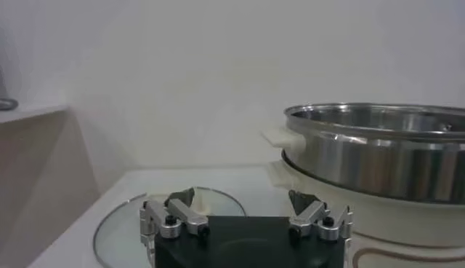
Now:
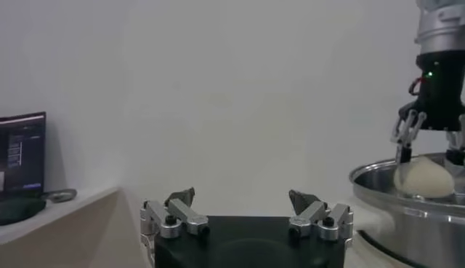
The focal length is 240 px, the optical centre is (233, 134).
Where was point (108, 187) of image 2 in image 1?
[56, 104]
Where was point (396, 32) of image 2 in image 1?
out of view
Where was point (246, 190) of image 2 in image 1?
[200, 124]
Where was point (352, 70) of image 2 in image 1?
[319, 19]
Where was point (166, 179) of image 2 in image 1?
[119, 104]
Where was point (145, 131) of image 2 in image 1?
[100, 50]
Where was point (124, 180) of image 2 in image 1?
[75, 100]
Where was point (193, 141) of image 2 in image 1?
[151, 68]
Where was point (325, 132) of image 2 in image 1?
[282, 78]
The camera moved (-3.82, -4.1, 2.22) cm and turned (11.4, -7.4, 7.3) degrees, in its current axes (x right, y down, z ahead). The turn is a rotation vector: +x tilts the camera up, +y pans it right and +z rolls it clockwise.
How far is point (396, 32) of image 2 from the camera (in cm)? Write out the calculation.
Same point in image 1: out of view, so can't triangulate
Estimated depth ≈ 63.0 cm
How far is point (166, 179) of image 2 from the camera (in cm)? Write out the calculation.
Same point in image 1: (119, 104)
Lens distortion: small
With the camera's turn undone = (119, 104) rotated by (-11.4, 7.4, -7.3) degrees = (155, 164)
Disparity in y = 164 - 179 = -15 px
Pixels from centre = 164 - 134 = 30 px
Depth = (focal length × move down - pixels from centre × move ahead) / disparity = (240 × (-4.1) - 30 × 2.22) / (-15) = (-984 - 66.6) / (-15) = -1050.6 / (-15) = 70.0 cm
